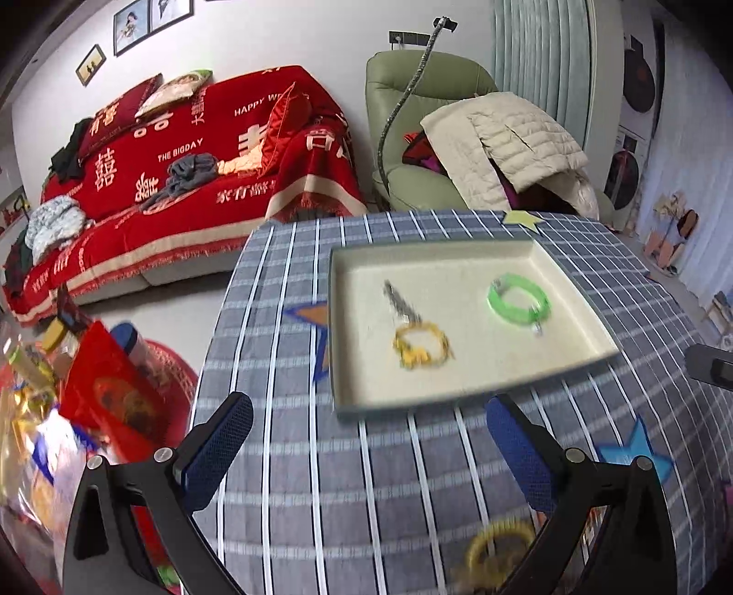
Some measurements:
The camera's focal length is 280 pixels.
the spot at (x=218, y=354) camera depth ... 10.3 inches.
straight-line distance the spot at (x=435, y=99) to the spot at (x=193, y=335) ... 58.7 inches.
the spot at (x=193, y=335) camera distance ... 39.8 inches.
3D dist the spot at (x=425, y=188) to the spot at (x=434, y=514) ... 29.0 inches.
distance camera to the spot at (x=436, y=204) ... 26.7 inches.
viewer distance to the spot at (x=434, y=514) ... 5.9 inches.
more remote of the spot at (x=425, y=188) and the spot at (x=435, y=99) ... The spot at (x=435, y=99).
